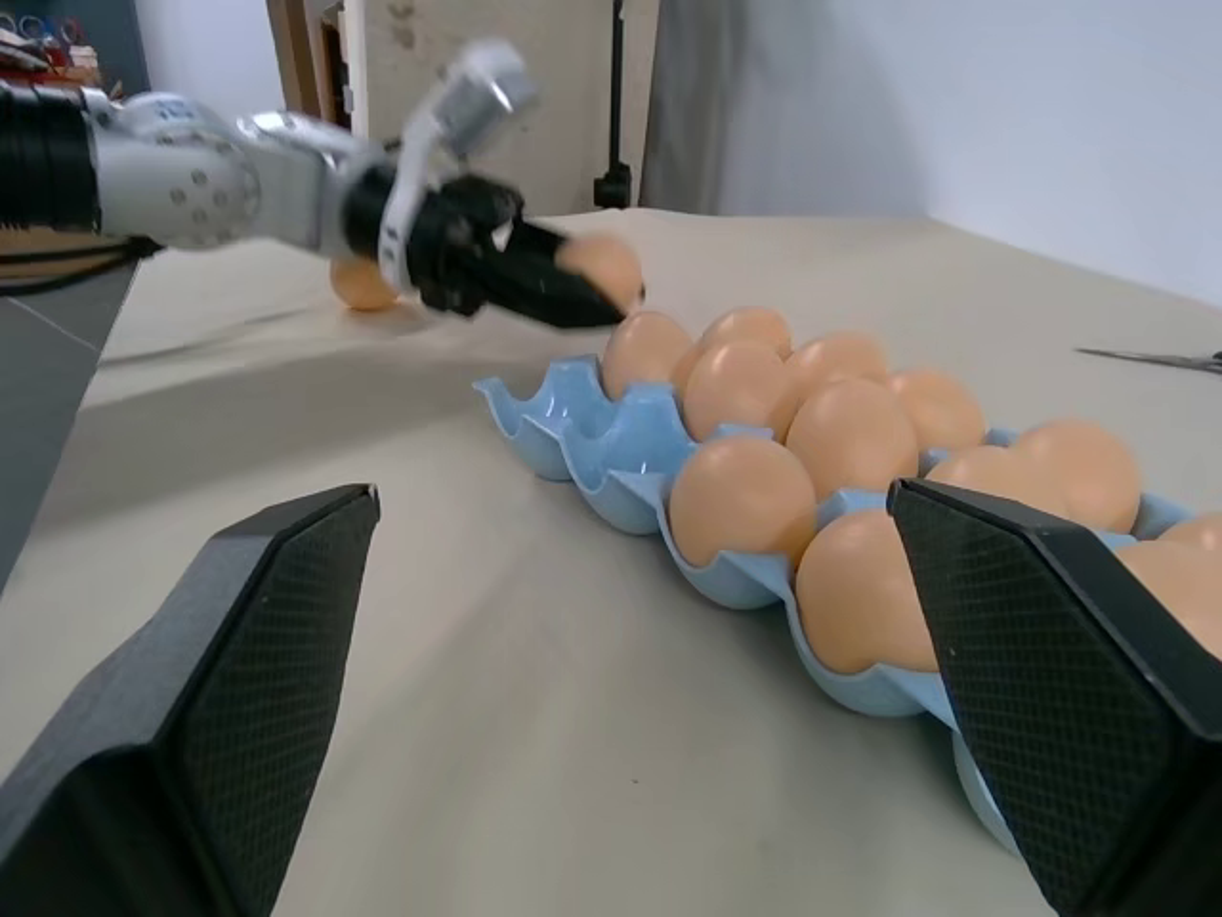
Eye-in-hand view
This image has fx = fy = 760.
Input: Please work out how wide the corner egg located at (739, 495) is.
Output: Approx. 40 millimeters
Input: depth of the egg carton
Output: Approx. 261 millimeters
